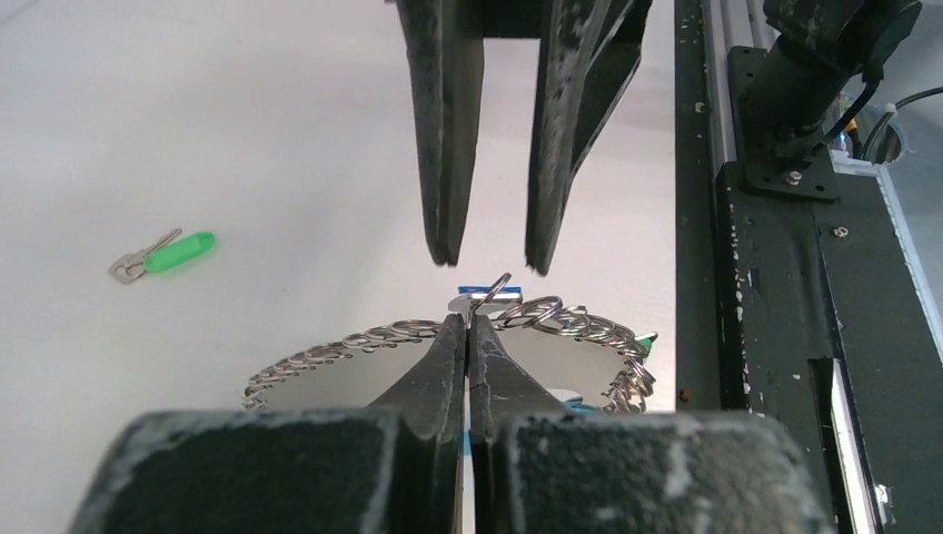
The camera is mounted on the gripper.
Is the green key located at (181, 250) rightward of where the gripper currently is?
No.
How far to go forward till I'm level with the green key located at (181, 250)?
Around 14.4 centimetres to go.
